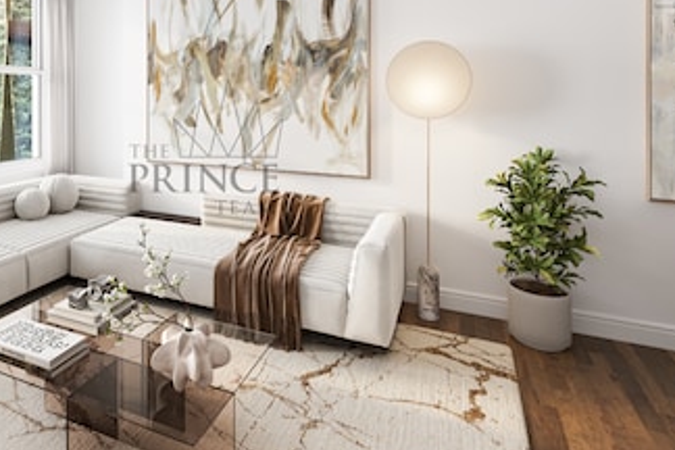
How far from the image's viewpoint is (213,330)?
7.56 feet

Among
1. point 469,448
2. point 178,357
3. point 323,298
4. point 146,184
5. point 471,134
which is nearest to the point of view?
point 178,357

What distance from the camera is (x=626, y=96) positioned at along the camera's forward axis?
10.8ft

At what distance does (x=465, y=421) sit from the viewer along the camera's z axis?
8.39 ft

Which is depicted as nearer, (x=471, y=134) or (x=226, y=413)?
(x=226, y=413)

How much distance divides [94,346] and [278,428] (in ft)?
2.73

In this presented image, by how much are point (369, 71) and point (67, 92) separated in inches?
108

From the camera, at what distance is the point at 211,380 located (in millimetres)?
1888

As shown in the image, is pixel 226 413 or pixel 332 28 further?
pixel 332 28

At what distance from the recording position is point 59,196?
3783mm

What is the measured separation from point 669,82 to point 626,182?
0.57 meters

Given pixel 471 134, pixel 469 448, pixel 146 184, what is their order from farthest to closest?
pixel 146 184
pixel 471 134
pixel 469 448

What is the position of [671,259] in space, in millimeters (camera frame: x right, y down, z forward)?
(1704, 132, 3415)

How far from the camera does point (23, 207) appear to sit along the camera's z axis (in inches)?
139

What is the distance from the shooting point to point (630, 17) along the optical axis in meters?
3.20

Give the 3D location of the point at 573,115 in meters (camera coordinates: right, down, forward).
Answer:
(1.28, -0.66, 3.36)

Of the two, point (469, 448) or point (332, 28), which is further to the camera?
point (332, 28)

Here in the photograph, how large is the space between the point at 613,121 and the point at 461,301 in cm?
135

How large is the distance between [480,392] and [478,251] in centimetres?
107

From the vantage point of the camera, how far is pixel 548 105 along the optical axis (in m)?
3.37

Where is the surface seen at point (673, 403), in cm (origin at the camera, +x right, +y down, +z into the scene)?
(141, 74, 294)

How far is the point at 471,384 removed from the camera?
2.87 metres

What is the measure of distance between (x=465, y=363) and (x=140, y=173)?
276cm
